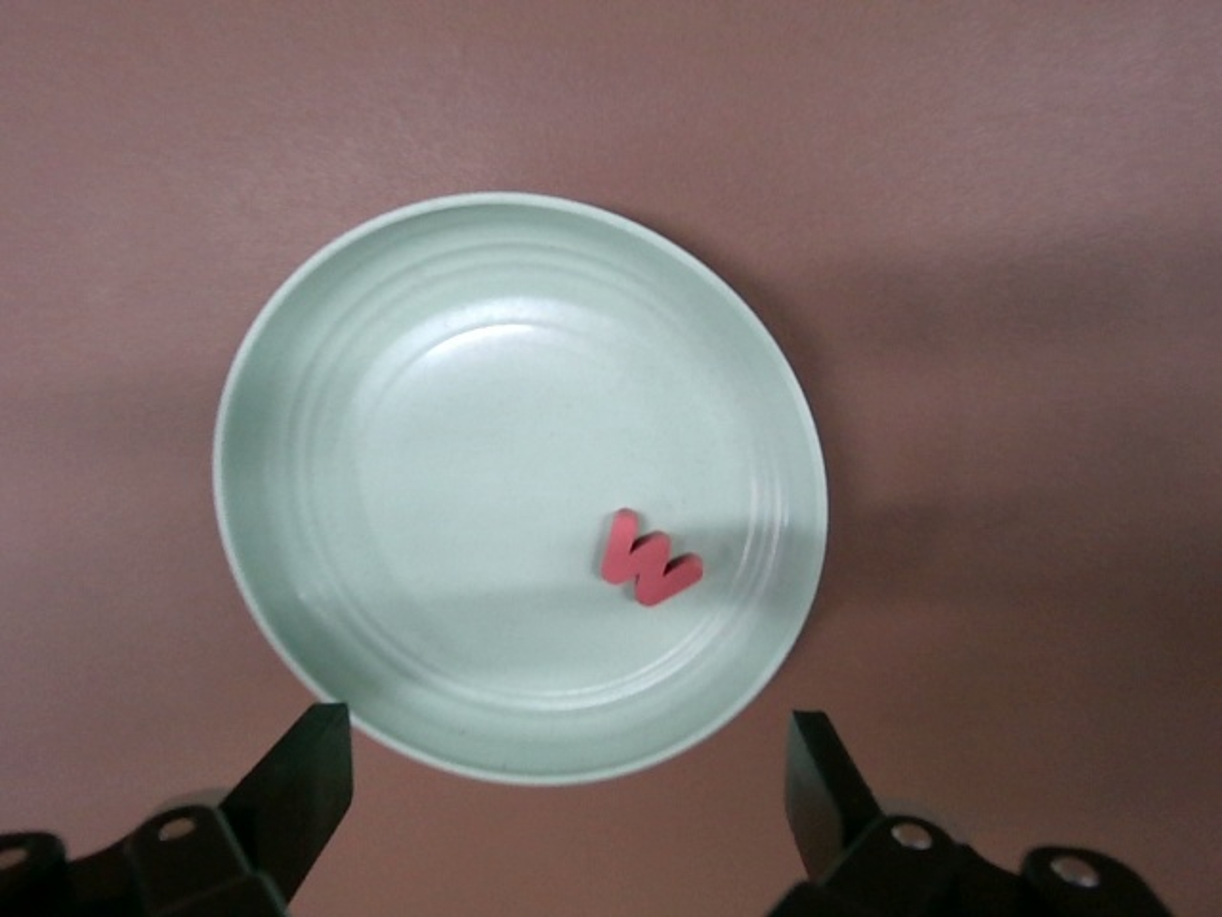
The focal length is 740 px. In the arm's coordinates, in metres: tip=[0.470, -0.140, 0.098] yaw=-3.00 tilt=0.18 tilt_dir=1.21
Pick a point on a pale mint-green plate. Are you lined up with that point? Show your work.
Pale mint-green plate: pixel (493, 371)
Spot straight below the gripper: (611, 580)
Gap right in the image ≈ -0.039 m
Gap up in the image ≈ 0.071 m
Image right, in the arm's axes = (cos(yaw), sin(yaw)) = (cos(-3.00), sin(-3.00)) = (-0.990, -0.141)
Image up, in the arm's axes = (-sin(yaw), cos(yaw)) = (0.141, -0.990)
Move = gap right × image right + gap up × image up = -0.039 × (-0.990, -0.141) + 0.071 × (0.141, -0.990) = (0.049, -0.065) m
Target = tip + move = (0.470, -0.140) + (0.049, -0.065) = (0.519, -0.205) m
Length of the move = √(0.049² + (-0.065)²) = 0.081 m
Lined up (within 0.02 m)? 0.081 ≥ 0.02, so no
